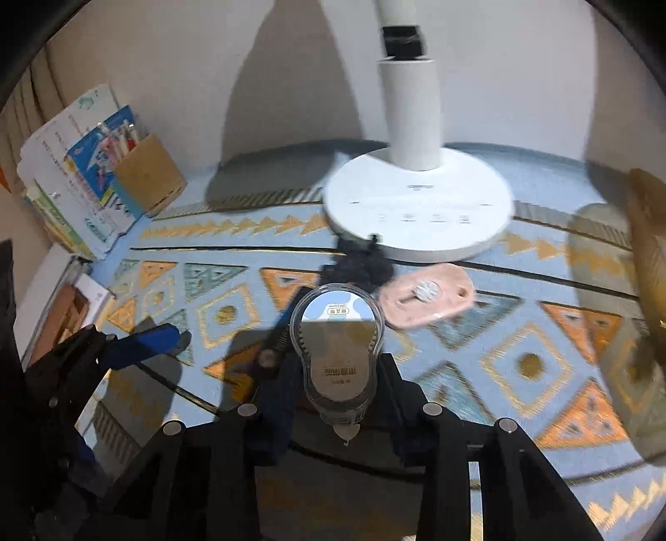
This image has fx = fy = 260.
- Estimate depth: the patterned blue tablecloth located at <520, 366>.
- Roughly 10.8 cm.
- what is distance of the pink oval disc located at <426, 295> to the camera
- That's 13.6 cm.
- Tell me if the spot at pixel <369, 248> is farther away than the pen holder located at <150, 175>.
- No.
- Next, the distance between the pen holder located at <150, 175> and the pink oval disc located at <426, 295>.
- It's about 41.5 cm.
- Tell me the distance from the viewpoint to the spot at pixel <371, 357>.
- Roughly 11.1 cm from the viewpoint.
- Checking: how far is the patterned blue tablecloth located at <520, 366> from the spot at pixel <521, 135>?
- About 24.3 cm apart.
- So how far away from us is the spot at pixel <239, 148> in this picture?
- The depth is 31.6 cm.
